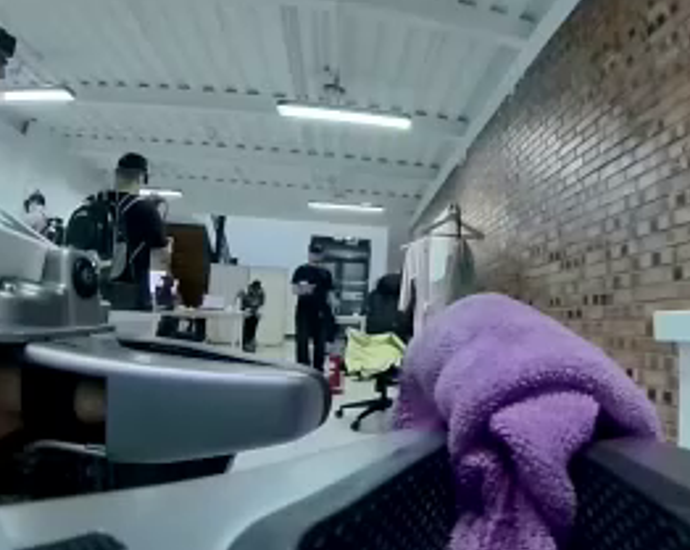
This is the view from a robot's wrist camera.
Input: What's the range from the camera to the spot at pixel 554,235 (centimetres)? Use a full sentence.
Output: The spot at pixel 554,235 sits 179.6 cm from the camera.
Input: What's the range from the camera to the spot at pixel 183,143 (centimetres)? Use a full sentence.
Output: The spot at pixel 183,143 sits 497.7 cm from the camera.
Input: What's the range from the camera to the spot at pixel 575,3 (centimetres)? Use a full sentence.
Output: The spot at pixel 575,3 sits 156.8 cm from the camera.
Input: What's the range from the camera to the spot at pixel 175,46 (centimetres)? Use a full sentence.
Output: The spot at pixel 175,46 sits 317.9 cm from the camera.
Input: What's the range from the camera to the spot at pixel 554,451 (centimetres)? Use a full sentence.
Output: The spot at pixel 554,451 sits 7.5 cm from the camera.
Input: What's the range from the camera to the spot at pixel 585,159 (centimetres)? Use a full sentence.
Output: The spot at pixel 585,159 sits 149.1 cm from the camera.
